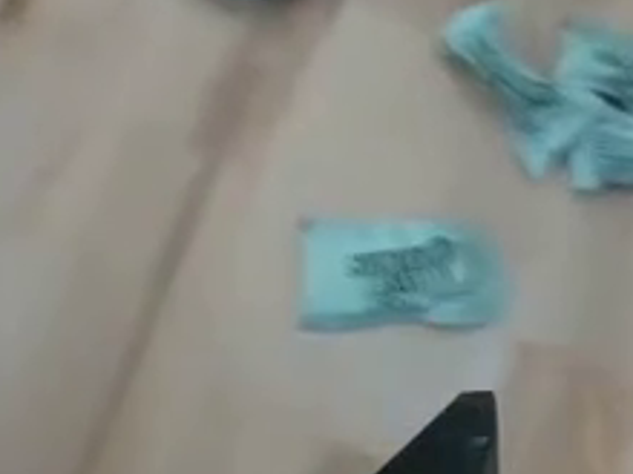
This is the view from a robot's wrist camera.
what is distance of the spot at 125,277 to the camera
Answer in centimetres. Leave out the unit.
27.4
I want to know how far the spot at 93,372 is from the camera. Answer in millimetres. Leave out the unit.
268
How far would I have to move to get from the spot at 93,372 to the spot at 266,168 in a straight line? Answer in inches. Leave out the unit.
2.9
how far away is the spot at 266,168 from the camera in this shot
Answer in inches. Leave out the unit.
11.1
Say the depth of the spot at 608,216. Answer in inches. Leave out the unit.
11.1
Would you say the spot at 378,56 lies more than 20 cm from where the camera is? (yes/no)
yes
